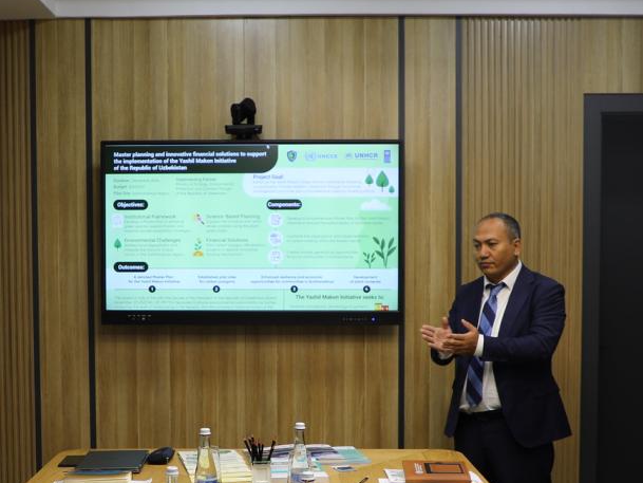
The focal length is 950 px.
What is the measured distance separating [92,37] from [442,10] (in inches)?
68.9

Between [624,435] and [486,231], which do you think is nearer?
[486,231]

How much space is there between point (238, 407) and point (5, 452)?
1.24 meters

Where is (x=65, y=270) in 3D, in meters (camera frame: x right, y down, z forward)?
(-1.31, 0.15, 4.80)

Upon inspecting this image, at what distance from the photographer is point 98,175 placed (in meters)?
4.81

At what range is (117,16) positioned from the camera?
481 cm

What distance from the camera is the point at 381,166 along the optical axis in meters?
4.79

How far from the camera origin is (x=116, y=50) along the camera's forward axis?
4829 mm

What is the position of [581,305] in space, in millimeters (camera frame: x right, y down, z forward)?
(1299, 330, 4892)

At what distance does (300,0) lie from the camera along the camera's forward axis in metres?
4.84

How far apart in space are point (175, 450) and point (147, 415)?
1.25 m

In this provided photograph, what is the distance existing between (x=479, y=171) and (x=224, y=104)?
4.35ft

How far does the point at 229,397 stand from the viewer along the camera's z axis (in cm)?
481

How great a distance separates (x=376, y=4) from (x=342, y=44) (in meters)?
0.25

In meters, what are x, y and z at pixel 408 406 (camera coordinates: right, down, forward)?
(0.44, 0.84, 4.85)

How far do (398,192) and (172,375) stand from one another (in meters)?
1.47

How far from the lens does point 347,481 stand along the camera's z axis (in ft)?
10.6

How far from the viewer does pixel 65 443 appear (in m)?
4.80

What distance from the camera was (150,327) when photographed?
4.82 m
